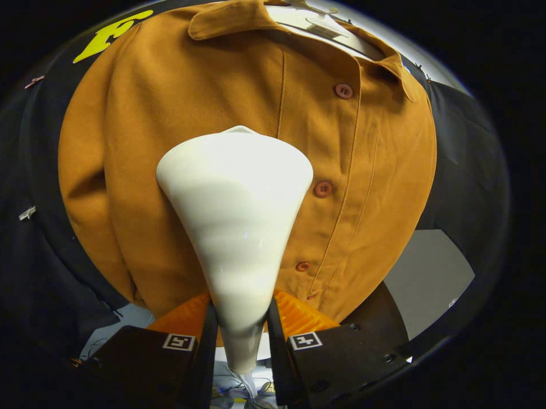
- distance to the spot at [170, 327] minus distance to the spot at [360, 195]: -9.5 cm
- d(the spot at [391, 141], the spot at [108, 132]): 23.4 cm
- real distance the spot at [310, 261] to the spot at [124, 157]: 19.4 cm
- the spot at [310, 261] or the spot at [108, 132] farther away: the spot at [310, 261]
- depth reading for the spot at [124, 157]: 8.6 cm
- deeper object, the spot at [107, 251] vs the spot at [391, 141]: the spot at [391, 141]
